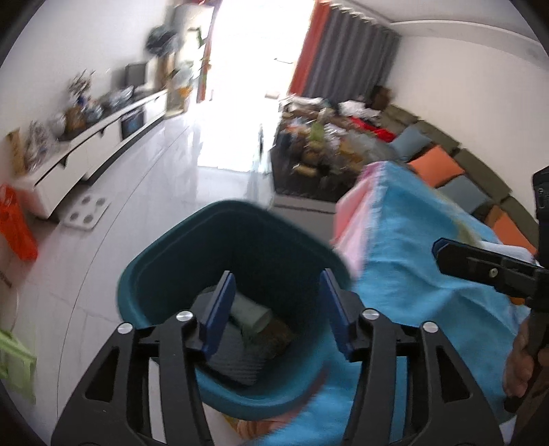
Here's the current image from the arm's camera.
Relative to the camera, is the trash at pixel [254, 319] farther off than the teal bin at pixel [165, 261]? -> yes
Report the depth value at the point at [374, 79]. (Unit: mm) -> 2743 mm.
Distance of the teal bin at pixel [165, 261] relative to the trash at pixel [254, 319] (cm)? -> Somewhere around 14.0 cm.
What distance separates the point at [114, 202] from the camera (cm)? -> Maybe 102.7 cm.
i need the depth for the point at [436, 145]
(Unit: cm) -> About 154.6 cm from the camera.
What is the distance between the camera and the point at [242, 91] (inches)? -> 125.8 in from the camera.
